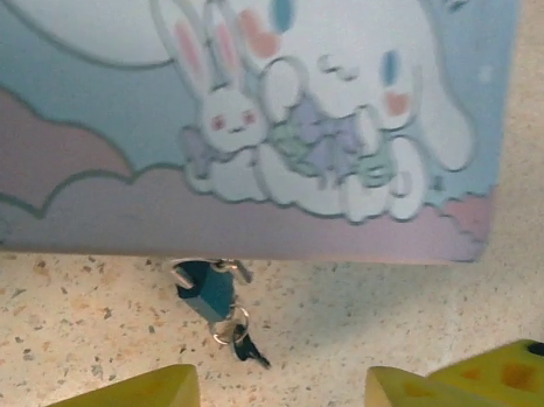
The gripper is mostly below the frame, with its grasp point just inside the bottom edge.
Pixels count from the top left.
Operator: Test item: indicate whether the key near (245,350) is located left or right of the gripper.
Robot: left
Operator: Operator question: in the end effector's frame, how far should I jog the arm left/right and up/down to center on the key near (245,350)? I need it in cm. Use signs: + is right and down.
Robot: (-1.4, 5.3)
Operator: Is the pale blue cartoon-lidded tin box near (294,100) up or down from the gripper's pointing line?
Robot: up
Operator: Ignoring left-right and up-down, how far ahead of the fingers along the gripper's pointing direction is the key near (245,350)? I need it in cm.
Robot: 6.9
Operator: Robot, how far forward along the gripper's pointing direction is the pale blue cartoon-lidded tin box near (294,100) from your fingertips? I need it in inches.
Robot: 0.8
